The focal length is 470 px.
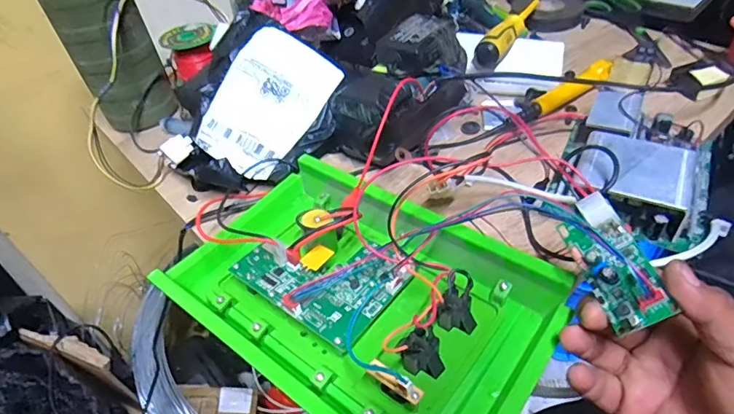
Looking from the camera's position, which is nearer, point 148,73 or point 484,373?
point 484,373

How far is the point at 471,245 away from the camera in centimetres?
34.1

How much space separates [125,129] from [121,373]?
42.6 cm

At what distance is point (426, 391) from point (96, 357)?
0.54m

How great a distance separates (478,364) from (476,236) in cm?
8.8

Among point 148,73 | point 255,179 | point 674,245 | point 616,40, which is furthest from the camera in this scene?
point 616,40

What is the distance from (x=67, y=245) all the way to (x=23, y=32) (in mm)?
332

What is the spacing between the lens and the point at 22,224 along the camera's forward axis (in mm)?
724

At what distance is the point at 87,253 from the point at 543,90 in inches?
29.18

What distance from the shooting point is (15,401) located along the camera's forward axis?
61.6 centimetres

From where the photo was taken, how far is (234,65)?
1.547ft

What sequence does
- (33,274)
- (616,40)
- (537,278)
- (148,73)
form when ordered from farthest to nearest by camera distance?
(33,274)
(616,40)
(148,73)
(537,278)

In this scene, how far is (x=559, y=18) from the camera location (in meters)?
0.64

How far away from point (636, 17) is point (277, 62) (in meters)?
0.49

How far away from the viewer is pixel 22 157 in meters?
0.68

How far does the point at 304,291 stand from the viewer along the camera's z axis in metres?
0.33

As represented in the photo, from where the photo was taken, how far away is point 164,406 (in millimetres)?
709

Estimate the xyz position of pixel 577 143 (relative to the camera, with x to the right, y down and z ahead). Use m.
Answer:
(0.203, -0.062, 0.456)

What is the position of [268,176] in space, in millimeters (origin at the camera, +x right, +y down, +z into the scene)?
(-92, -28, 439)

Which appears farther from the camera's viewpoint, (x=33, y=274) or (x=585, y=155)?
(x=33, y=274)

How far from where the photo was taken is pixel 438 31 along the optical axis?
1.464 feet

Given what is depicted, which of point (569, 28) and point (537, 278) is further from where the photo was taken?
point (569, 28)

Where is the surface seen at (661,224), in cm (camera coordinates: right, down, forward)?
(22.2, 1.3, 35.5)
